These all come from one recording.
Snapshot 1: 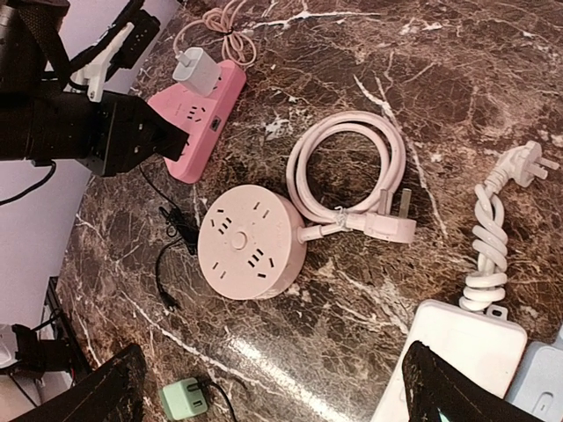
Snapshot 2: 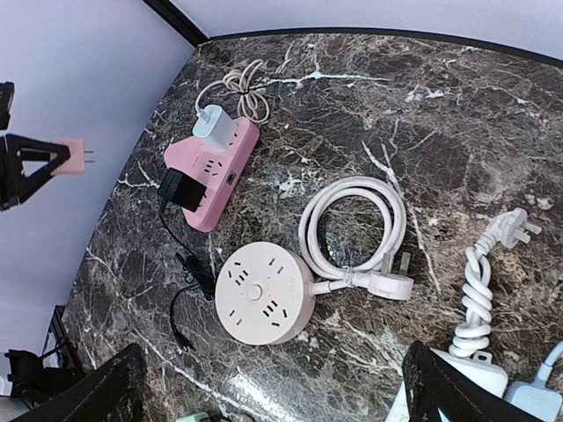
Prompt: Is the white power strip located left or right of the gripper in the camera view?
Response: Right

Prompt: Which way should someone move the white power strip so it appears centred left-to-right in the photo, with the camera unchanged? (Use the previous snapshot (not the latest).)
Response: Left

